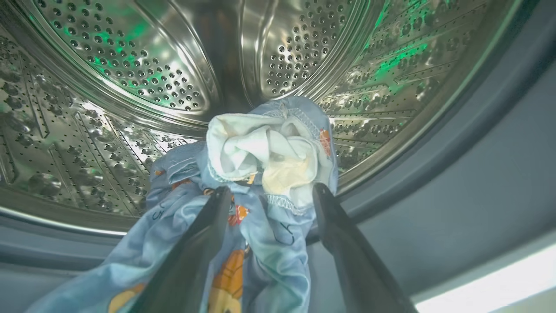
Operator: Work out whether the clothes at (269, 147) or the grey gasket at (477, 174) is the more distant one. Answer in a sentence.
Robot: I'd go with the clothes.
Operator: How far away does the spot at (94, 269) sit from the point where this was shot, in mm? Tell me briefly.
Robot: Depth: 109 mm.
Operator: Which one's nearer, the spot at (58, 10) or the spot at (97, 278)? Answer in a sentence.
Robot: That would be the spot at (97, 278).
